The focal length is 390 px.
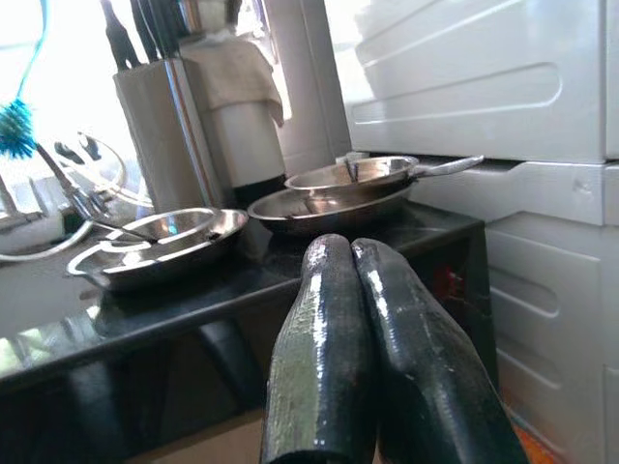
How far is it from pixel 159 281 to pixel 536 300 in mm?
353

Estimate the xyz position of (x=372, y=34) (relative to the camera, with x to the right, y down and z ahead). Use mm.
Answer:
(92, -275, 547)

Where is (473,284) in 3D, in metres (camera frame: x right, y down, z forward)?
(0.142, 0.050, 0.330)

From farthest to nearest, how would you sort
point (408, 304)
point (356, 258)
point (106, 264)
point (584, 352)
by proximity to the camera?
point (106, 264) > point (584, 352) > point (356, 258) > point (408, 304)

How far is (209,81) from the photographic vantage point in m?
0.593

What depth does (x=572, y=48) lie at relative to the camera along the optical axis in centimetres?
27.8

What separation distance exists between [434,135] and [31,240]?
2.358 feet

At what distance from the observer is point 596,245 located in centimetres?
29.5

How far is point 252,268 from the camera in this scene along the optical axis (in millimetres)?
350

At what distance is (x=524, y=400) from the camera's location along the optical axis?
41.4 cm

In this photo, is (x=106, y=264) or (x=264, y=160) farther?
(x=264, y=160)

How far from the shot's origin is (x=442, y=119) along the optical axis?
0.441 m

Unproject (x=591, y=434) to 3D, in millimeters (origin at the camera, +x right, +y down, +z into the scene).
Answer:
(256, 188, 344)

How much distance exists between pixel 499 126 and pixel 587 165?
3.76 inches

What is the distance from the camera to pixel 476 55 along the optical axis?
14.52 inches

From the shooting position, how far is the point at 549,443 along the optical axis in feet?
1.295

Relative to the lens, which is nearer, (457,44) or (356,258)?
(356,258)

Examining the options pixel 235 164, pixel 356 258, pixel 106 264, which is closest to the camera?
pixel 356 258

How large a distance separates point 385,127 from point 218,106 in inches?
10.51

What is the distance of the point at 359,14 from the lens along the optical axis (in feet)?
1.877

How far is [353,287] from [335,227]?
280 mm

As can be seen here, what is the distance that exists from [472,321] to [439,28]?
12.01 inches
